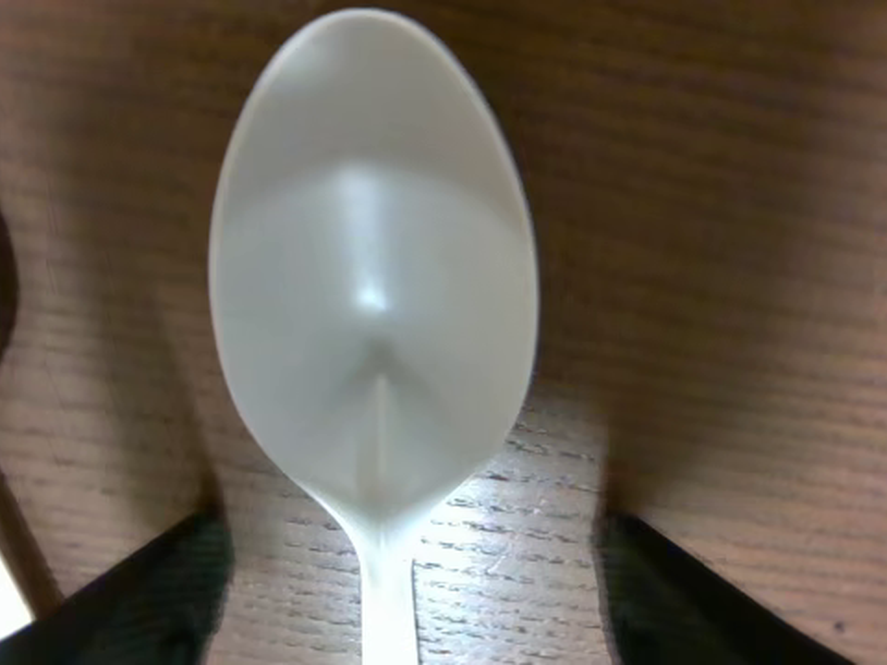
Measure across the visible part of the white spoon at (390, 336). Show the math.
Actual size: about 3.9 cm
Edges: (219, 347), (535, 327)
Apparent size = sqrt((535 - 219)^2 + (347 - 327)^2) = 317 px
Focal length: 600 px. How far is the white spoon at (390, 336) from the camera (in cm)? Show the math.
Depth = focal length * actual size / apparent size = 600 * 3.9 / 317 = 7.4 cm
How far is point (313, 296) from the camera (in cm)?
7.2
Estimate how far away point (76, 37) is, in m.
0.068
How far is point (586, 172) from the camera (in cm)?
7.5
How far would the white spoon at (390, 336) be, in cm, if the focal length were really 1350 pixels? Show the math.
Depth = focal length * actual size / apparent size = 1350 * 3.9 / 317 = 16.6 cm
